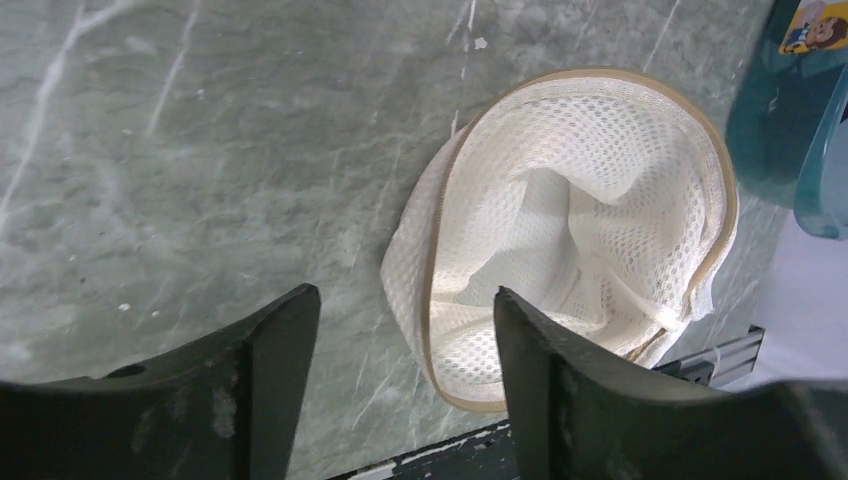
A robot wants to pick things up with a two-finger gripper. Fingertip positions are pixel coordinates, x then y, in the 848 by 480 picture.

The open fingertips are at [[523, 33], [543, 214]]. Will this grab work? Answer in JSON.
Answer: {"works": true}

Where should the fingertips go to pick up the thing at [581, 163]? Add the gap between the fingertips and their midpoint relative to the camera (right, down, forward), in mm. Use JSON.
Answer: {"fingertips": [[551, 38], [553, 209]], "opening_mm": 78, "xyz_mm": [60, -52, 199]}

